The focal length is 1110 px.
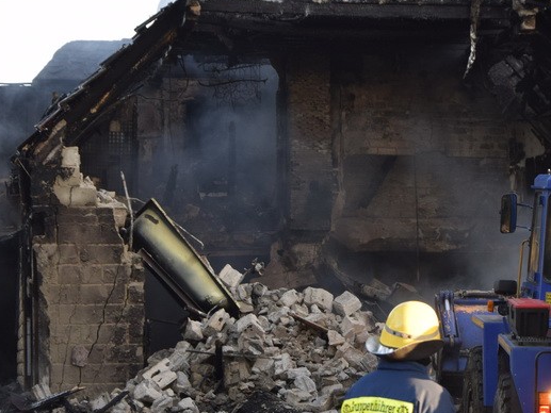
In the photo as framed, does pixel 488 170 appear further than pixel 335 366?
Yes

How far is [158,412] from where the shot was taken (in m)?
11.7

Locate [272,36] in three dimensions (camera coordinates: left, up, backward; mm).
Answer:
(44, 2333, -15231)

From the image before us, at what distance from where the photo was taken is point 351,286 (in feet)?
52.6

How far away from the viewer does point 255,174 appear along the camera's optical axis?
18184 mm

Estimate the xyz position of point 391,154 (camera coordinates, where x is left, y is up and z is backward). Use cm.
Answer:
(-173, 77, -1643)

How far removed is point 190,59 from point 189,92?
0.95m

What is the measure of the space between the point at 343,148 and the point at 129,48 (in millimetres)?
4224

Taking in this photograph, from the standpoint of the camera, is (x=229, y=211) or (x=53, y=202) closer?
(x=53, y=202)

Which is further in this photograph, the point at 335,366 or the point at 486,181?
the point at 486,181

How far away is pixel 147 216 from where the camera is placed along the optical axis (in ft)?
44.5

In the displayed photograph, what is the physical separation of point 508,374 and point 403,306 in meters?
2.96

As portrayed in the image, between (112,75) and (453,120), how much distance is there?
5.62 meters

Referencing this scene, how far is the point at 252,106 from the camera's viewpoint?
1861 centimetres

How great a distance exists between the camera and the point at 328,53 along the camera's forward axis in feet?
52.9

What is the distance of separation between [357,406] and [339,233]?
1202cm

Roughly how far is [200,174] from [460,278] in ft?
15.0

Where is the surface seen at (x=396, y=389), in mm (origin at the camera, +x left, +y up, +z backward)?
(-489, -736, -4469)

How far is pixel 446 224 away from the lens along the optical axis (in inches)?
658

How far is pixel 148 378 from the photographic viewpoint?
12.3 metres

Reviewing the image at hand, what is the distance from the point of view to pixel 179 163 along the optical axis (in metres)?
18.4
